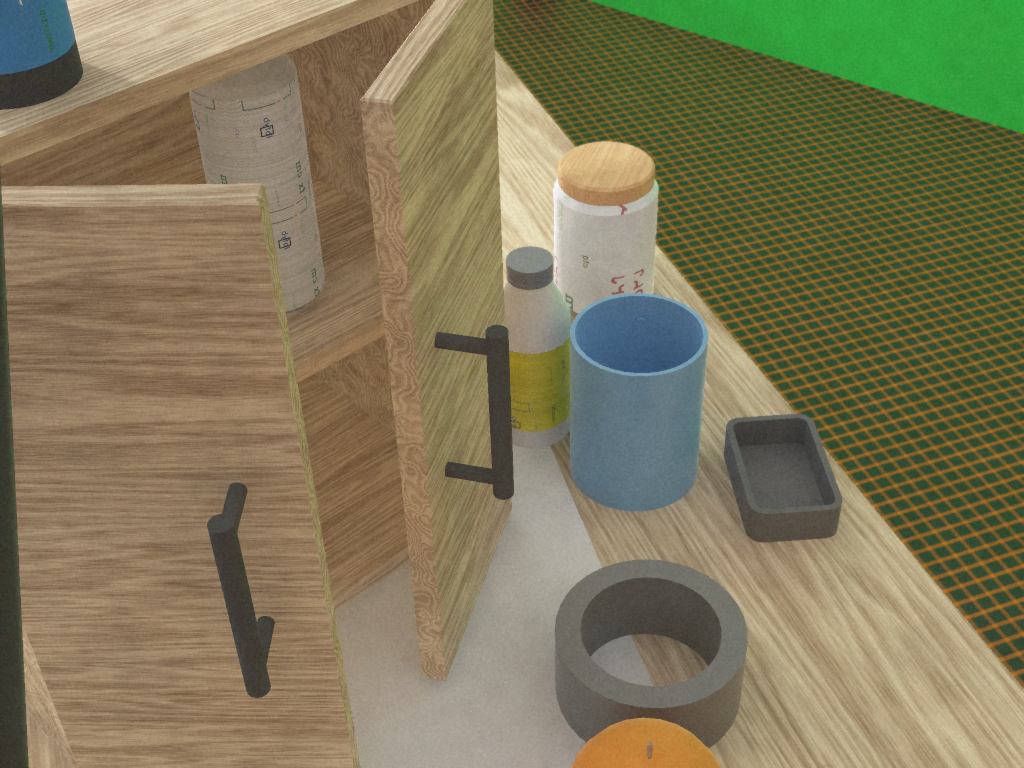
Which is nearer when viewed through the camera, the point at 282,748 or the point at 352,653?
the point at 282,748

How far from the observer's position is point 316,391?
95.5 cm

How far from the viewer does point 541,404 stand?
896 mm

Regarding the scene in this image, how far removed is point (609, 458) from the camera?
2.786 ft

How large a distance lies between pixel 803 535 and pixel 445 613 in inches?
9.61

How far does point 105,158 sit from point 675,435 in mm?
391

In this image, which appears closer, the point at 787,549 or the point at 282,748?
the point at 282,748

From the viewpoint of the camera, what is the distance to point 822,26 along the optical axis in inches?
127.19

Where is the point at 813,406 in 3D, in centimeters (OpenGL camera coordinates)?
(51.8, -3.9, -232.8)

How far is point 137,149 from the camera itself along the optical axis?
2.789ft

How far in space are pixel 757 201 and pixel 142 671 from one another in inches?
92.96

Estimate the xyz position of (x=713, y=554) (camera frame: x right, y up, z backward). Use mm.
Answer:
(125, -106, -841)

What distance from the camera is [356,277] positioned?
75.3cm

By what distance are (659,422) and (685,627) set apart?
12.7cm

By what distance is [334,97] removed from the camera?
0.78 m

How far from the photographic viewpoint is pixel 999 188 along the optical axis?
2.86m

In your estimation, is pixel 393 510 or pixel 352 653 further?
pixel 393 510
